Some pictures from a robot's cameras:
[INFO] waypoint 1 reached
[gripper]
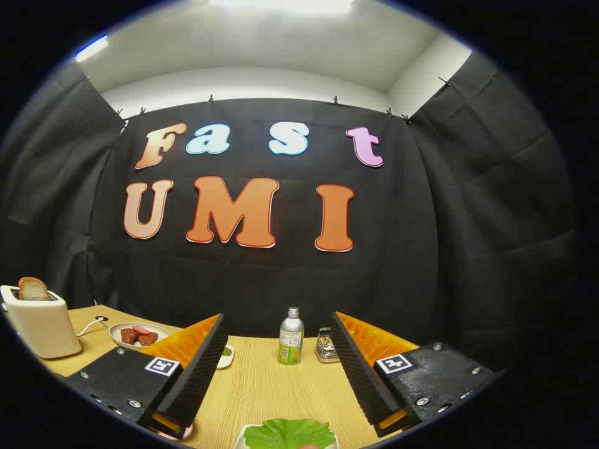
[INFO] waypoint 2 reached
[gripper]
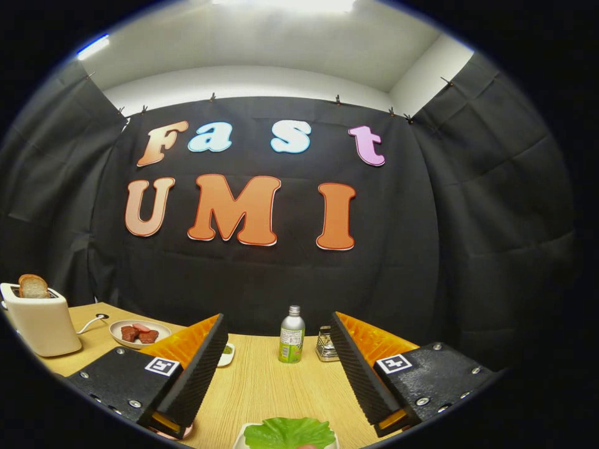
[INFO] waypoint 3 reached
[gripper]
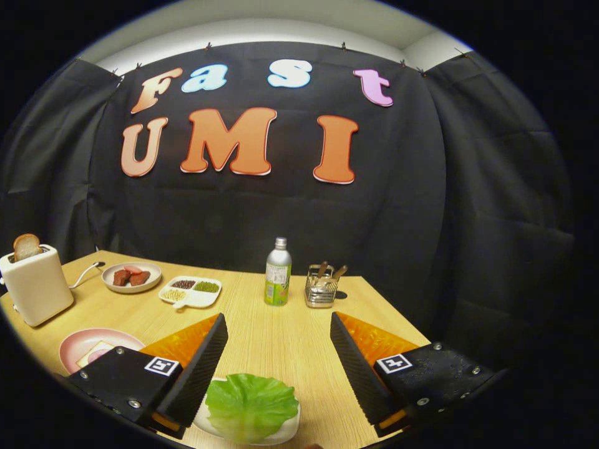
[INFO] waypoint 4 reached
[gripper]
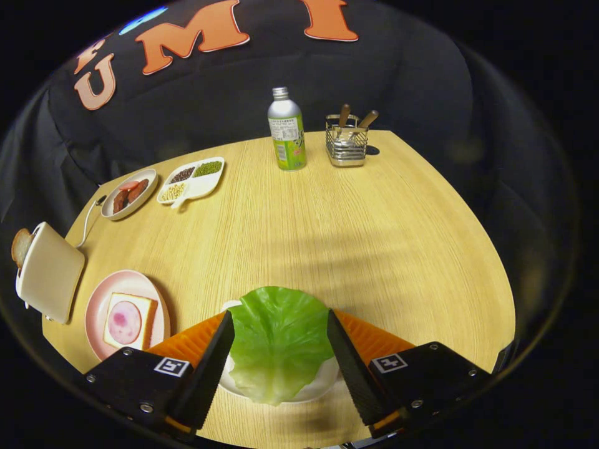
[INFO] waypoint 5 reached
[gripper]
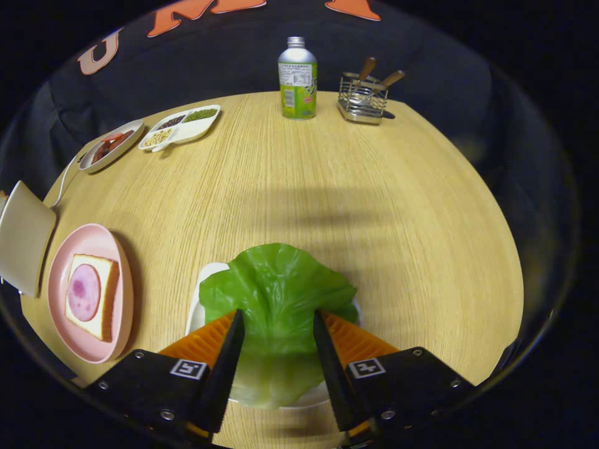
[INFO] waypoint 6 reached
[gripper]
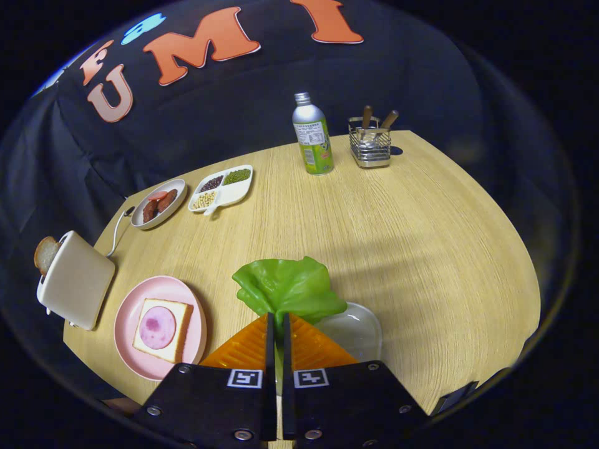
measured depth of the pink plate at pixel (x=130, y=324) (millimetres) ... 212
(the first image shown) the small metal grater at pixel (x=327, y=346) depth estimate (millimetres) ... 429
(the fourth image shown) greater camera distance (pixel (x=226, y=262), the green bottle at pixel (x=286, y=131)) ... green bottle at pixel (x=286, y=131)
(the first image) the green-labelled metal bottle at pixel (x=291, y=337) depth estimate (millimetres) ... 422
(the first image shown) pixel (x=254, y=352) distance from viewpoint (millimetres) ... 456
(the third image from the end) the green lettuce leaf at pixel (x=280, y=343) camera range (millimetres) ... 161
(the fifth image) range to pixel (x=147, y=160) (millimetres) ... 271
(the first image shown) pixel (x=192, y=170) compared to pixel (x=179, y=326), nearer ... pixel (x=179, y=326)
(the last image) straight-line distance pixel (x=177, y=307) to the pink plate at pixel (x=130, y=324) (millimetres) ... 128
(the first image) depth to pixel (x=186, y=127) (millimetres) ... 906
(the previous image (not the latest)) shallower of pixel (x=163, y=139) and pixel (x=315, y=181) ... pixel (x=315, y=181)
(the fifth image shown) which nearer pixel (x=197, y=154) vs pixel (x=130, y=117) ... pixel (x=197, y=154)
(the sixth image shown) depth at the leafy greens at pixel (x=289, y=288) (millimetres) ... 154
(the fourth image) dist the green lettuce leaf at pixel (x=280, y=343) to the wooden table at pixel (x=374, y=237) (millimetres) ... 198
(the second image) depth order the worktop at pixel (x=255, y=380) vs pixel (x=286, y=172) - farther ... pixel (x=286, y=172)
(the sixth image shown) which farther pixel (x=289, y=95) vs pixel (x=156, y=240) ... pixel (x=289, y=95)
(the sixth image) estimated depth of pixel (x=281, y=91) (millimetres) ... 503
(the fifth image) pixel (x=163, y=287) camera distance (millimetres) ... 156
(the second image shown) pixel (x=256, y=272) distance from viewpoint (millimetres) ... 752
